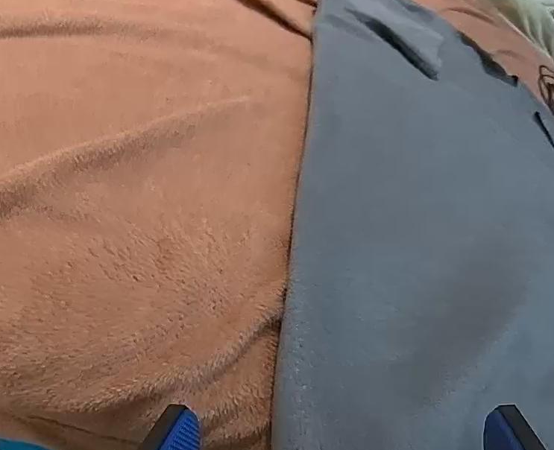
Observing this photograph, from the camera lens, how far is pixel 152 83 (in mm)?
198

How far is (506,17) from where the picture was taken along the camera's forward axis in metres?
1.085

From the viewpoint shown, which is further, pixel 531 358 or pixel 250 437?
pixel 531 358

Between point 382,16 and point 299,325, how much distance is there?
0.410 metres

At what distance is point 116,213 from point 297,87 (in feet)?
0.505

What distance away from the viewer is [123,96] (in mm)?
184

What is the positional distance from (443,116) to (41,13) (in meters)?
0.282

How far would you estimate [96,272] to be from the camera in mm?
129

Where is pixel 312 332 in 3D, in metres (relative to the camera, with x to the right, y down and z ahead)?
(0.011, 0.035, 0.146)

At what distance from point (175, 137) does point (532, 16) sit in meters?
1.317

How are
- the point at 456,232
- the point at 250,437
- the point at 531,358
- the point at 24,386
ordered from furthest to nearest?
the point at 456,232 → the point at 531,358 → the point at 250,437 → the point at 24,386

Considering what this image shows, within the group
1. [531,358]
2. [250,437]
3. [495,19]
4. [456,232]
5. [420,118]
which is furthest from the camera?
[495,19]

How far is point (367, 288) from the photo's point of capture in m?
0.173

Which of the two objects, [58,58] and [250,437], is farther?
[58,58]

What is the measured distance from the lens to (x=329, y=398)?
0.131 metres

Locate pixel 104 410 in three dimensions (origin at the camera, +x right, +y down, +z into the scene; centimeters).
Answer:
(-4.9, 4.9, 11.3)

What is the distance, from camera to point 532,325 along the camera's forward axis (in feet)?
0.684

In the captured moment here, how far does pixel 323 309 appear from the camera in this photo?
0.155 meters

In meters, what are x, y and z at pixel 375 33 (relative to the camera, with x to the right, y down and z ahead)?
(0.078, -0.165, 0.360)

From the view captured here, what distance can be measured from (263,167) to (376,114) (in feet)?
0.346

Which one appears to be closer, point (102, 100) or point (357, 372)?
point (357, 372)

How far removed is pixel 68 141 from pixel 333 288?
0.365 ft

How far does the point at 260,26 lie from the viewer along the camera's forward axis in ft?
0.978
